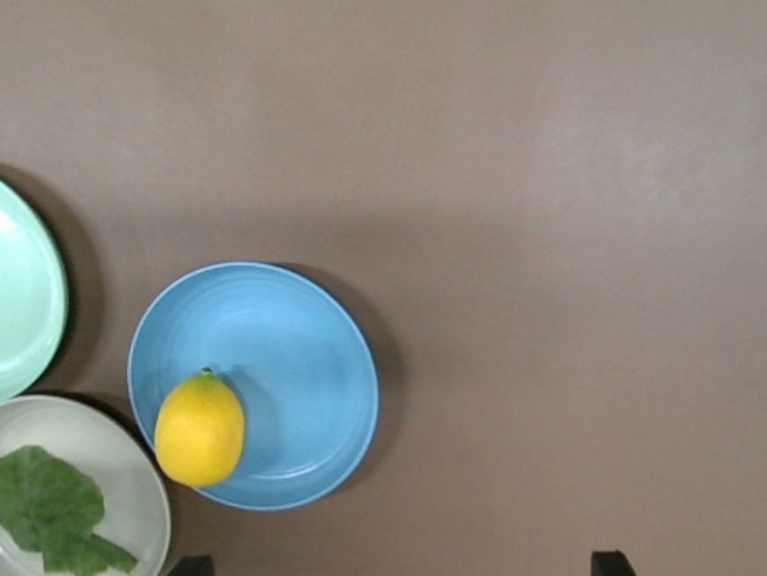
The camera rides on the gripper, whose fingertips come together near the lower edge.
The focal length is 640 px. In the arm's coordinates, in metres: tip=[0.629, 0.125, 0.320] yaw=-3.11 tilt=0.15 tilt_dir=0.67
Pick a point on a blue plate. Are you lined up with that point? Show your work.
Blue plate: at (286, 375)
Where the gripper would land: (481, 318)
Offset right in the picture ≈ -0.155 m
Offset up in the picture ≈ -0.045 m
Picture right, in the arm's axes = (cos(yaw), sin(yaw)) = (cos(-3.11), sin(-3.11)) = (-1.000, -0.032)
Picture up, in the arm's axes = (-sin(yaw), cos(yaw)) = (0.032, -1.000)
Move = offset right × picture right + offset up × picture up = -0.155 × (-1.000, -0.032) + (-0.045) × (0.032, -1.000) = (0.154, 0.050) m
Goal = tip + move = (0.629, 0.125) + (0.154, 0.050) = (0.783, 0.175) m
Distance to move = √(0.154² + 0.050²) = 0.162 m
Lined up (within 0.02 m)? 0.162 ≥ 0.02, so no
